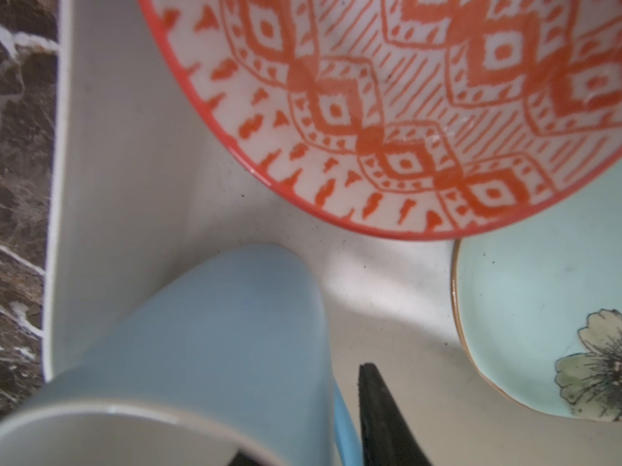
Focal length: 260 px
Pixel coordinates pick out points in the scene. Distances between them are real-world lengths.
- Distance (pixel (468, 169), pixel (580, 368)): 172 mm.
- pixel (607, 301) observed depth: 137 mm.
- distance between pixel (617, 412) and pixel (607, 301): 66 mm.
- depth to pixel (582, 355): 146 mm.
- more distant: pixel (617, 412) or pixel (468, 169): Pixel (617, 412).
- camera-to-pixel (580, 368) distance: 147 mm.
